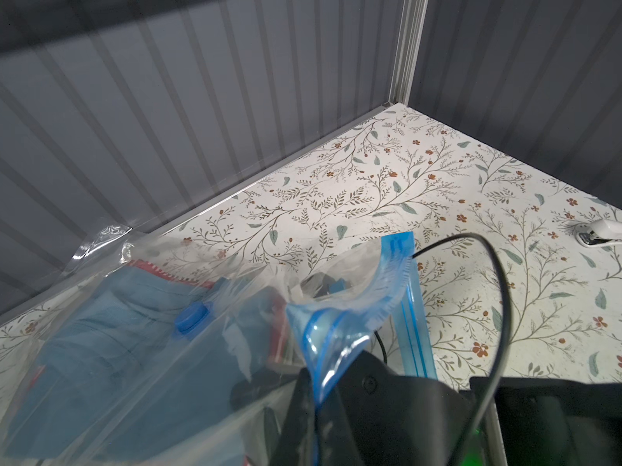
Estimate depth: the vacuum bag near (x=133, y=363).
0.306 m, roughly.
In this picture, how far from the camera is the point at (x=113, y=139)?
0.386 m.
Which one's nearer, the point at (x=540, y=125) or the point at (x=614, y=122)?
Closer: the point at (x=614, y=122)
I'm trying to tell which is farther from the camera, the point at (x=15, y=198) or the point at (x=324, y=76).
Probably the point at (x=324, y=76).
